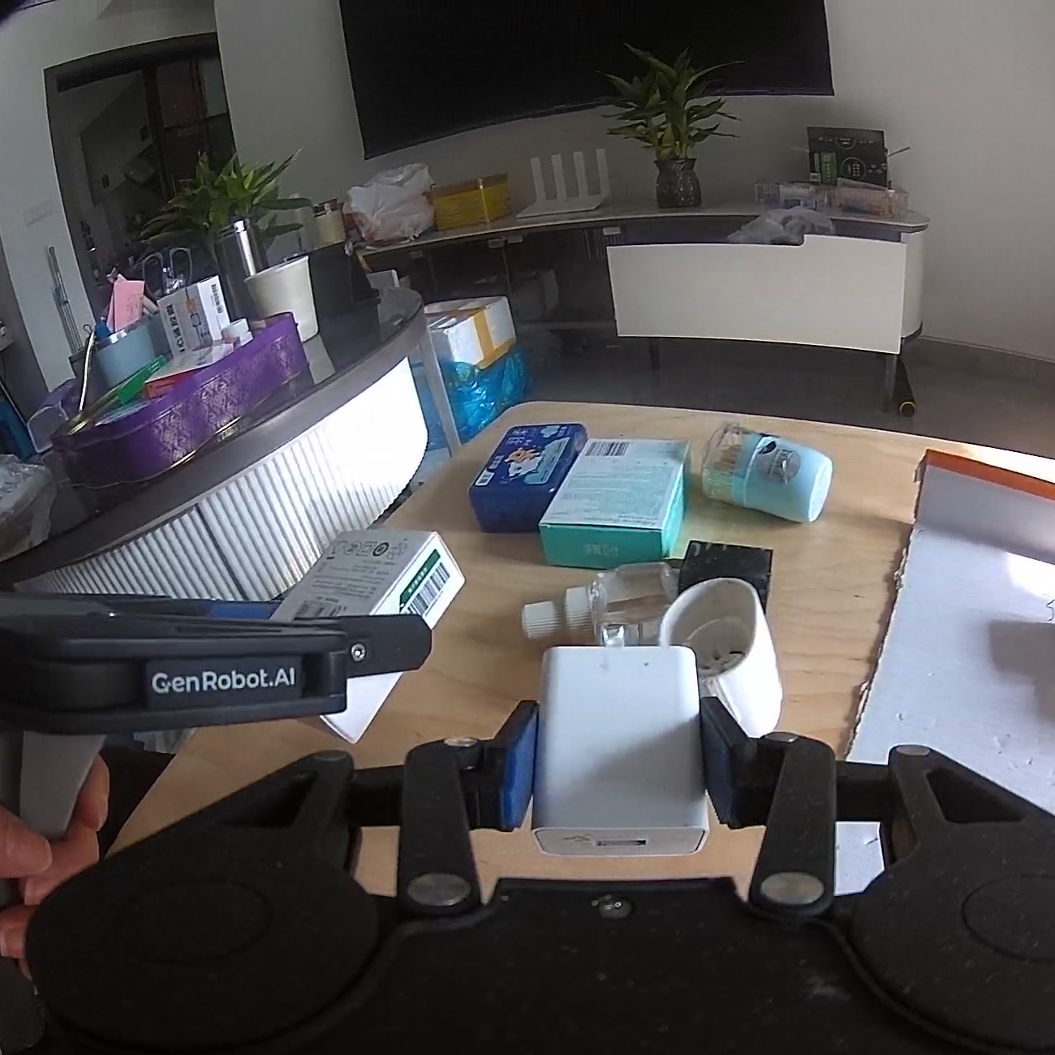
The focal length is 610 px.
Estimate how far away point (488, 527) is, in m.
0.374
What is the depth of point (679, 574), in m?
0.296
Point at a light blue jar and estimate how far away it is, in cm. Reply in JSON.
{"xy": [770, 475], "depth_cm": 32.8}
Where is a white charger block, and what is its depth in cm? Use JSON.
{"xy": [620, 747], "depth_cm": 11.8}
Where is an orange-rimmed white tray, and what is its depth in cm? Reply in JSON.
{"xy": [1018, 715], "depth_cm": 21.8}
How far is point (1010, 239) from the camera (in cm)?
109.3
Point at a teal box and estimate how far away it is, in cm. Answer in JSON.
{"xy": [620, 500], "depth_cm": 33.1}
